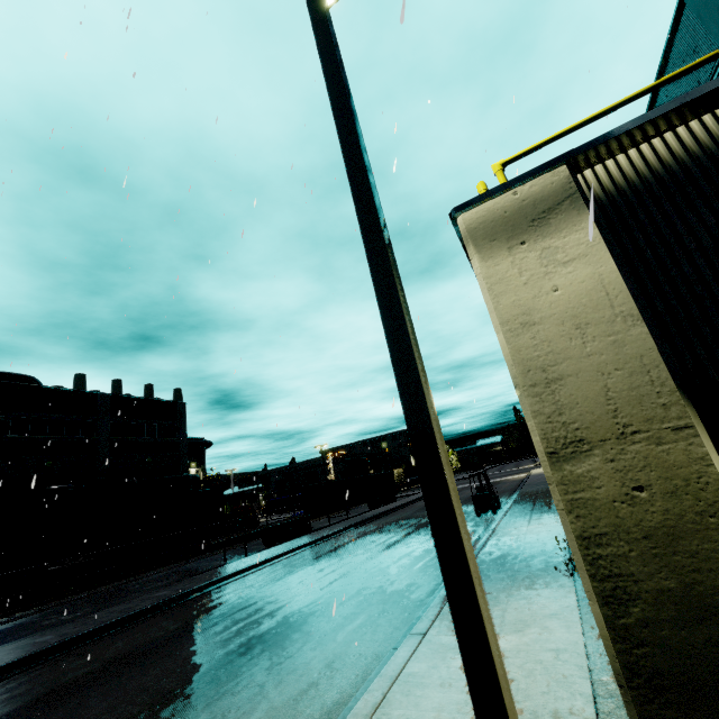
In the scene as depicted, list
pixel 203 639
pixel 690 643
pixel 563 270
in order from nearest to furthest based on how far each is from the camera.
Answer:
pixel 690 643 < pixel 563 270 < pixel 203 639

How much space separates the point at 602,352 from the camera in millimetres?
2617

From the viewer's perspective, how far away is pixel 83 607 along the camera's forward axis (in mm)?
17766

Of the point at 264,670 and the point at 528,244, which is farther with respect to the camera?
the point at 264,670

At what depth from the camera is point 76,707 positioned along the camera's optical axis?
7.01 m

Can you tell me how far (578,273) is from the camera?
110 inches

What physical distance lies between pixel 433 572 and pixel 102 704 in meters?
8.36

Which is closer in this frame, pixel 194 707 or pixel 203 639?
pixel 194 707

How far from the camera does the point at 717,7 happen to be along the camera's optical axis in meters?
10.1

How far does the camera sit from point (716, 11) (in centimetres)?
1018

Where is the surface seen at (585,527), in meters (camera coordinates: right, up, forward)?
(1.54, -1.15, 2.45)

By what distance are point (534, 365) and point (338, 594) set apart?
1086 centimetres

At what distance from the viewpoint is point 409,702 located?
4.59m

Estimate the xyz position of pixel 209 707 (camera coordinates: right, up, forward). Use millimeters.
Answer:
(-2508, -5814, 6012)

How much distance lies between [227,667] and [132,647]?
4647mm

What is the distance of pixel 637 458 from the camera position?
7.88ft

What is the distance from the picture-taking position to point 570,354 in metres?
2.71

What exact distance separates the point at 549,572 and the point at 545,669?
410 cm

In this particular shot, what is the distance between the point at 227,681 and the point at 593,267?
29.5 feet

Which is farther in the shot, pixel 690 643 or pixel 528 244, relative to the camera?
pixel 528 244

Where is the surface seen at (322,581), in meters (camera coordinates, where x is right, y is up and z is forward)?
(-1.31, -7.93, 12.85)

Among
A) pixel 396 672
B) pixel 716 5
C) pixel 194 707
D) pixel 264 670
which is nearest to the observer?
pixel 396 672

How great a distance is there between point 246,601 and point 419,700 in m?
9.75
